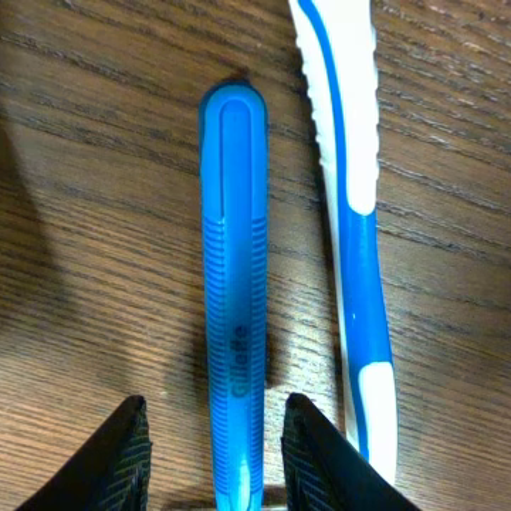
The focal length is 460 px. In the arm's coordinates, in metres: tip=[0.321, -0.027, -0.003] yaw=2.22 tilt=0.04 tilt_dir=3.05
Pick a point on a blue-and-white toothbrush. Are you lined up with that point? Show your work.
Blue-and-white toothbrush: pixel (334, 26)
Going straight down, the gripper lands at: (215, 420)
Offset right in the image ≈ 0.014 m
Offset up in the image ≈ 0.073 m
Image right, in the arm's axes = (cos(yaw), sin(yaw)) = (cos(2.22), sin(2.22)) = (-0.605, 0.797)
Image up, in the arm's axes = (-sin(yaw), cos(yaw)) = (-0.797, -0.605)
Move = offset right × image right + offset up × image up = 0.014 × (-0.605, 0.797) + 0.073 × (-0.797, -0.605) = (-0.067, -0.033) m
Target = tip + move = (0.321, -0.027) + (-0.067, -0.033) = (0.254, -0.060) m
Length of the move = √((-0.067)² + (-0.033)²) = 0.075 m
Lined up (within 0.02 m)? 0.075 ≥ 0.02, so no
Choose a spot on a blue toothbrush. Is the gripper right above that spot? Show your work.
Blue toothbrush: pixel (233, 107)
Going straight down, the gripper lands at: (215, 420)
Offset right in the image ≈ 0.002 m
Offset up in the image ≈ 0.062 m
Image right, in the arm's axes = (cos(yaw), sin(yaw)) = (cos(2.22), sin(2.22)) = (-0.605, 0.797)
Image up, in the arm's axes = (-sin(yaw), cos(yaw)) = (-0.797, -0.605)
Move = offset right × image right + offset up × image up = 0.002 × (-0.605, 0.797) + 0.062 × (-0.797, -0.605) = (-0.051, -0.036) m
Target = tip + move = (0.321, -0.027) + (-0.051, -0.036) = (0.270, -0.063) m
Length of the move = √((-0.051)² + (-0.036)²) = 0.062 m
Lined up (within 0.02 m)? 0.062 ≥ 0.02, so no
